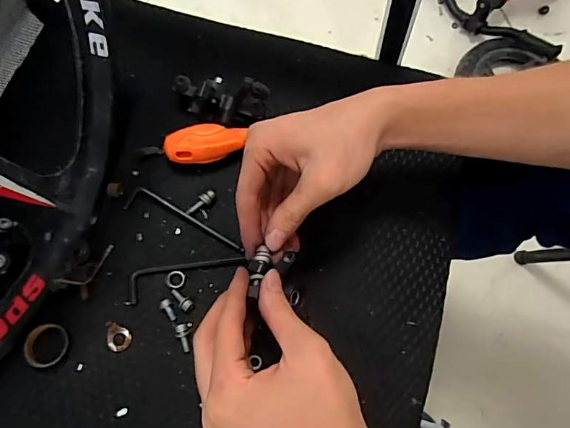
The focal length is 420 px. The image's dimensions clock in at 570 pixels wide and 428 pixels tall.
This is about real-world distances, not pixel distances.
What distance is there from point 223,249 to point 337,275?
0.323ft

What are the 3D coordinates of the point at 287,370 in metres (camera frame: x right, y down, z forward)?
(0.001, 0.088, 0.240)

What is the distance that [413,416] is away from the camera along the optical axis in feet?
1.086

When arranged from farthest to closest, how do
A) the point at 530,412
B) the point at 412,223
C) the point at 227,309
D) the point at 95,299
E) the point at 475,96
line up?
1. the point at 530,412
2. the point at 412,223
3. the point at 95,299
4. the point at 475,96
5. the point at 227,309

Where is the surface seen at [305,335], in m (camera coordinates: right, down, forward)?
(0.012, 0.072, 0.251)

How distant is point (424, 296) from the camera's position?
0.359 m

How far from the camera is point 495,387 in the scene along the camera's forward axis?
30.76 inches

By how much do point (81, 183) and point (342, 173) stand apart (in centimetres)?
22.5

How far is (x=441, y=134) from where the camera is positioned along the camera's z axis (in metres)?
0.298

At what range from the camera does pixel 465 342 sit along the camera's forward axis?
0.814 metres

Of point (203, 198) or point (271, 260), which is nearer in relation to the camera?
point (271, 260)

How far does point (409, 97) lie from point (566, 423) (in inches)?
30.11

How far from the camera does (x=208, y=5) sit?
98.8cm

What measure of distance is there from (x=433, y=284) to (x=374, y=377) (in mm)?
92

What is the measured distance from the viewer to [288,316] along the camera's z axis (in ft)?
0.860

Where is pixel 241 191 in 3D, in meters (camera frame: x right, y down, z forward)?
(-0.030, -0.015, 0.292)

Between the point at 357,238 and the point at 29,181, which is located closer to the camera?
the point at 29,181

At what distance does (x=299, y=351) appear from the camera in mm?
244

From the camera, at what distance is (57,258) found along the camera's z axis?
34.0 centimetres

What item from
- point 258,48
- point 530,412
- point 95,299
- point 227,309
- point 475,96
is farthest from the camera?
point 530,412

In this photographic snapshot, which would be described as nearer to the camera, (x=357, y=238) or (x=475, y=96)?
(x=475, y=96)
